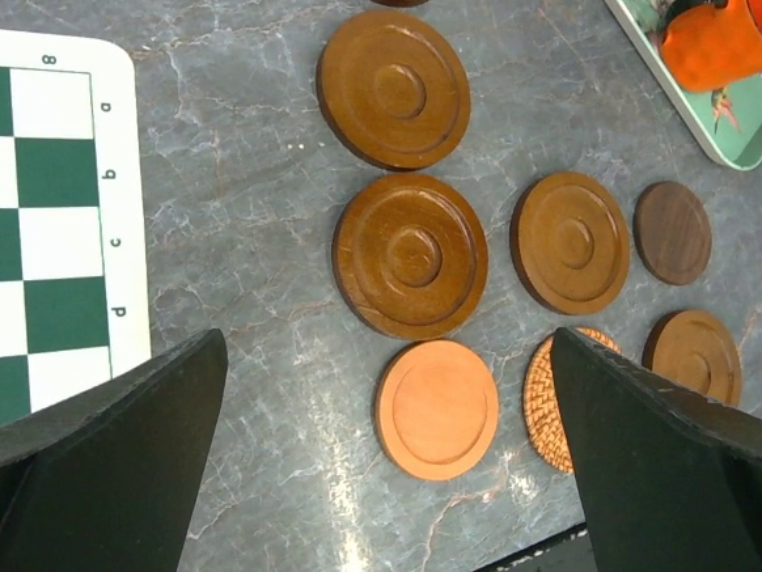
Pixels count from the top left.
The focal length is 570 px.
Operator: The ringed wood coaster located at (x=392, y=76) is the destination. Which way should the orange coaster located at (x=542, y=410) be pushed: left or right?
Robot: Left.
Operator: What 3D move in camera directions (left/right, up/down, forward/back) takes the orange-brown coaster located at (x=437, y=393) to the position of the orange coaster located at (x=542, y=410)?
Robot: Right 3.0 inches, down 0.8 inches and forward 1.4 inches.
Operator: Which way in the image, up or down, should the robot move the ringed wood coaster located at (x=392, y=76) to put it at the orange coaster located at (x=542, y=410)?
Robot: Down.
